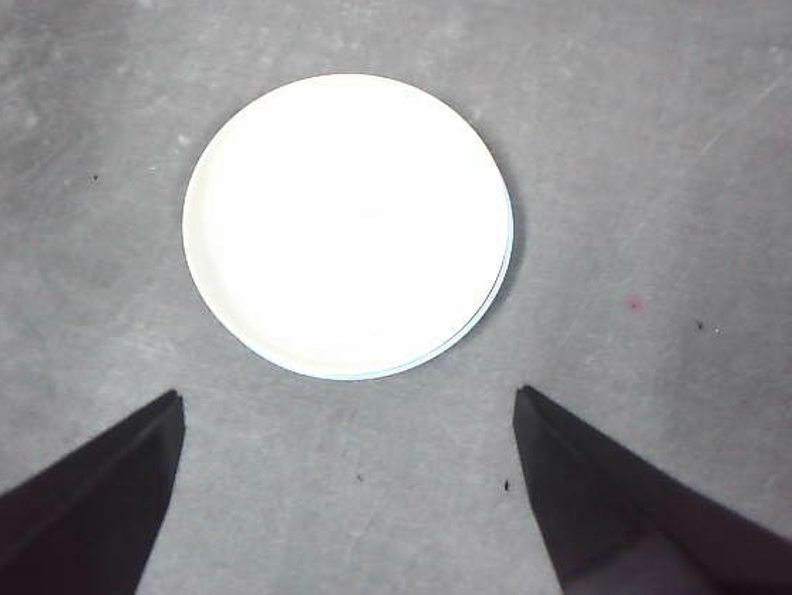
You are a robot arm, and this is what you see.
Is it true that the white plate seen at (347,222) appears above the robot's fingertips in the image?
Yes.
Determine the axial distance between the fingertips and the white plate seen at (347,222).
30.2 centimetres.
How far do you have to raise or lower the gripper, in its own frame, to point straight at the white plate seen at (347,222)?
Down by 6.2 centimetres.
